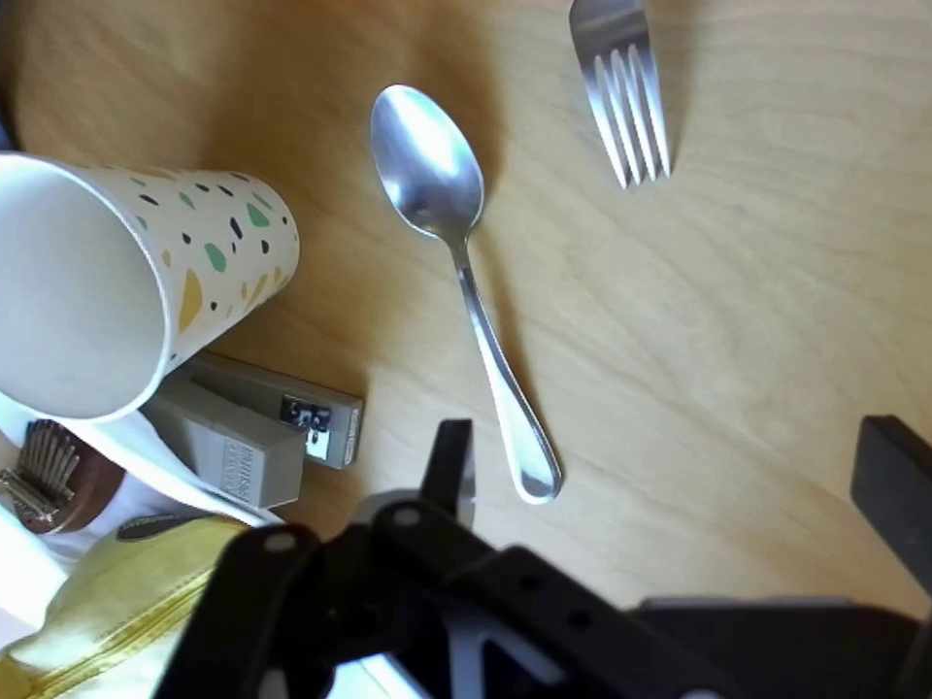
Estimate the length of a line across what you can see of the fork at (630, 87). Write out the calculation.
Physical size ~ 2.7 cm
Endpoints: (588, 96), (658, 82)
Apparent size = sqrt((658 - 588)**2 + (96 - 82)**2) = 71 px
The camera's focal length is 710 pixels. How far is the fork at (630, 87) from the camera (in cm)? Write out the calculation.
Depth = focal length * physical size / apparent size = 710 * 2.7 / 71 = 27.0 cm
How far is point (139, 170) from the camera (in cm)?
25.1
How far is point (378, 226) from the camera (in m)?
0.317
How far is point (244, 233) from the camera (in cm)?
27.8
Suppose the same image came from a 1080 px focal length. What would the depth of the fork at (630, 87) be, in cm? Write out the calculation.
Depth = focal length * physical size / apparent size = 1080 * 2.7 / 71 = 41.1 cm
